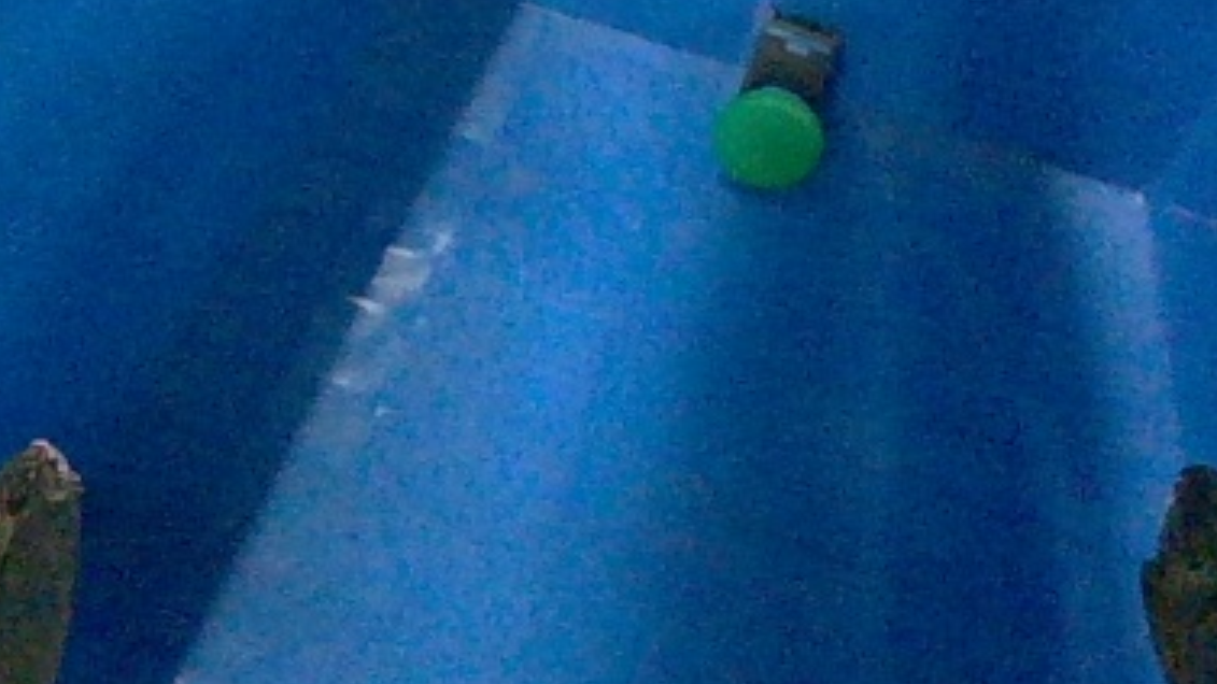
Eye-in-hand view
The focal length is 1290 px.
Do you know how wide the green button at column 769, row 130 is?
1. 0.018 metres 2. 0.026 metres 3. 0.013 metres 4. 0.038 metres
4
